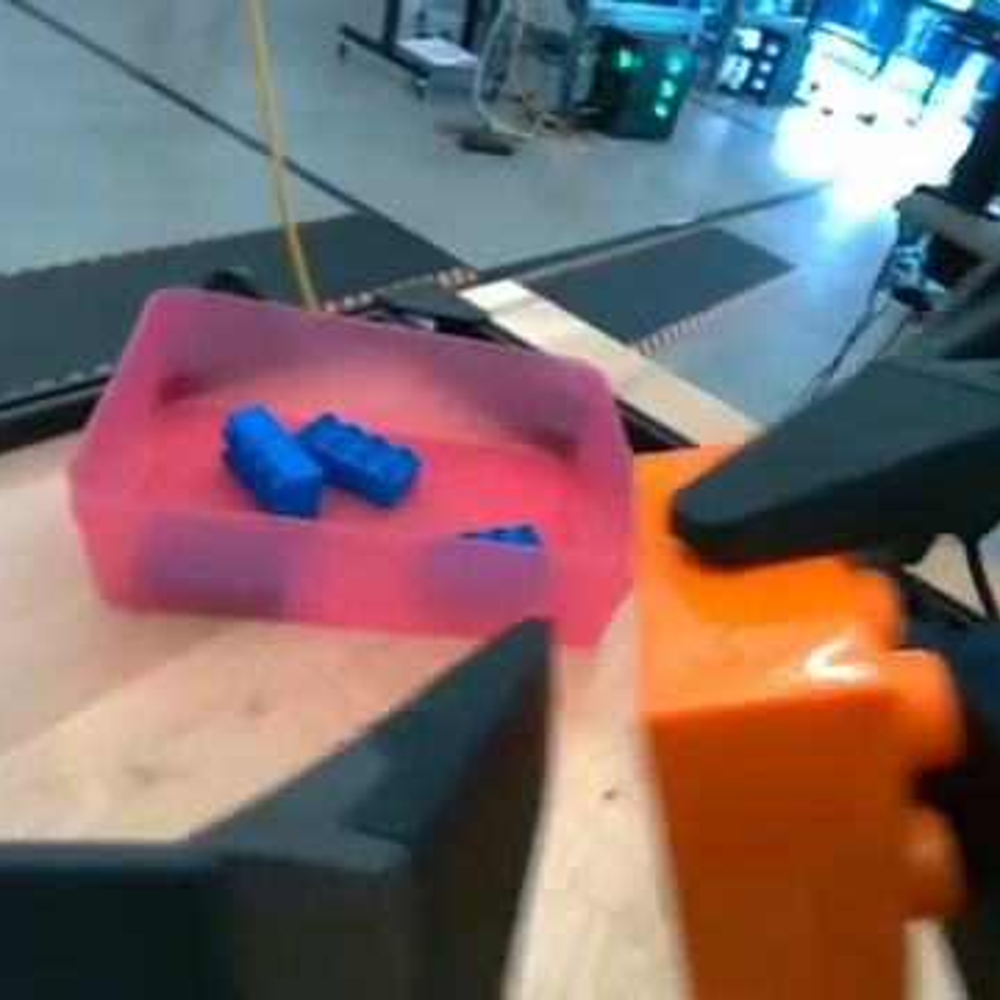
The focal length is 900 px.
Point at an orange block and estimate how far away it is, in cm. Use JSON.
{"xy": [798, 718], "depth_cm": 6.6}
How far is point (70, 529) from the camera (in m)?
0.412
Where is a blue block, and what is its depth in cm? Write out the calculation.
Position in the image: (368, 462)
Edges: (299, 433), (412, 485)
Apparent span = √((412 - 299)² + (485 - 433)²) = 124 px
Physical span ≈ 6.5 cm
Depth = focal length · physical span / apparent span = 900 · 6.5 / 124 = 47.2 cm
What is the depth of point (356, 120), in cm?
355.3
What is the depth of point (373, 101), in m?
3.797
